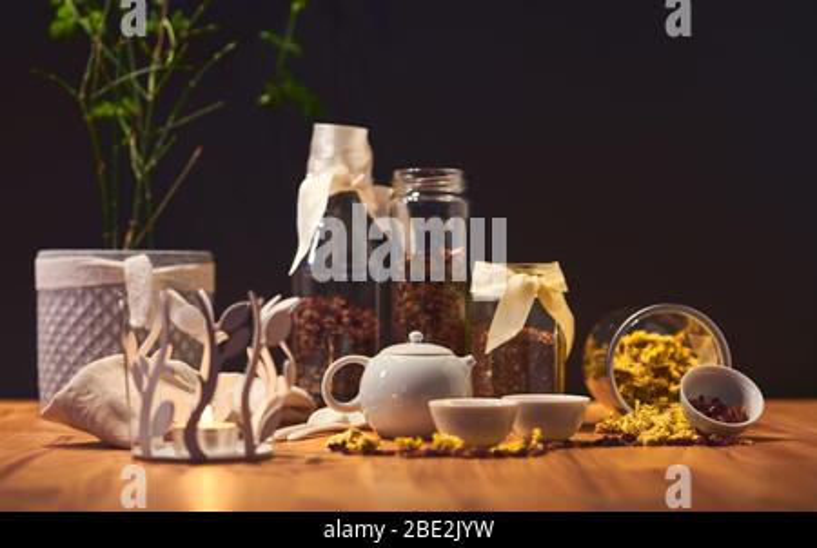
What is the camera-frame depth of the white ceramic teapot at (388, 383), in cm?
138.3
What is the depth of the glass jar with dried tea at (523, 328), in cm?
149.6
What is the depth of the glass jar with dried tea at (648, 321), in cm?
153.3
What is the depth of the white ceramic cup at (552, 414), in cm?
136.0
